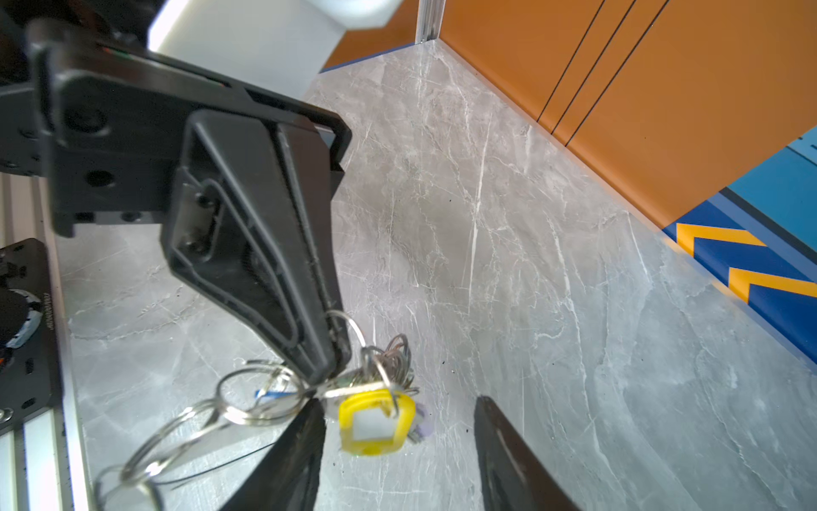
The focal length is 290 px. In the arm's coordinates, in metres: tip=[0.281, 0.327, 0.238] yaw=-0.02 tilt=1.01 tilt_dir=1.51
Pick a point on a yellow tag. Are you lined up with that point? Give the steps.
Yellow tag: at (372, 432)
Going straight down, the gripper lands at: (395, 411)
Offset right in the picture ≈ -0.008 m
Offset up in the picture ≈ -0.005 m
Picture right, in the arm's axes = (cos(yaw), sin(yaw)) = (cos(-0.02), sin(-0.02)) = (1.000, -0.020)
Picture up, in the arm's axes = (-sin(yaw), cos(yaw)) = (0.020, 1.000)
Move = offset right × picture right + offset up × picture up = -0.008 × (1.000, -0.020) + (-0.005) × (0.020, 1.000) = (-0.008, -0.005) m
Target = tip + move = (0.281, 0.327) + (-0.008, -0.005) = (0.273, 0.322) m
Distance to move = √((-0.008)² + (-0.005)²) = 0.009 m
Lined up (within 0.02 m)? 0.009 < 0.02, so yes
